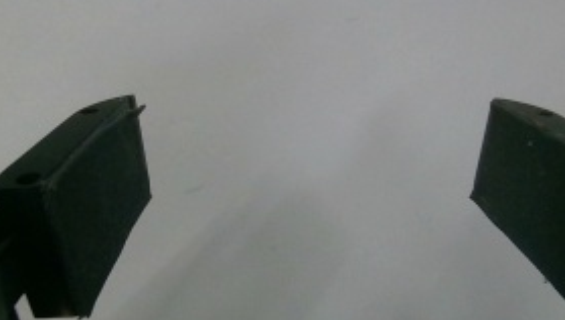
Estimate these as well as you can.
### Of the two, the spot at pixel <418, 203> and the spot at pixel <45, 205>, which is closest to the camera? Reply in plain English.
Out of the spot at pixel <418, 203> and the spot at pixel <45, 205>, closest to the camera is the spot at pixel <45, 205>.

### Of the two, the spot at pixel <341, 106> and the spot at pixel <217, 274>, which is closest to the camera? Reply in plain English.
Out of the spot at pixel <341, 106> and the spot at pixel <217, 274>, closest to the camera is the spot at pixel <217, 274>.

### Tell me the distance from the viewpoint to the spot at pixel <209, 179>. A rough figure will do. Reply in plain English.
The camera sees the spot at pixel <209, 179> at a depth of 14 centimetres.

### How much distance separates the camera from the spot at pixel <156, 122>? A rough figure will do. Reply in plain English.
The spot at pixel <156, 122> sits 15 centimetres from the camera.

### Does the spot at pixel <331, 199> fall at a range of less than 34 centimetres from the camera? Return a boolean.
True

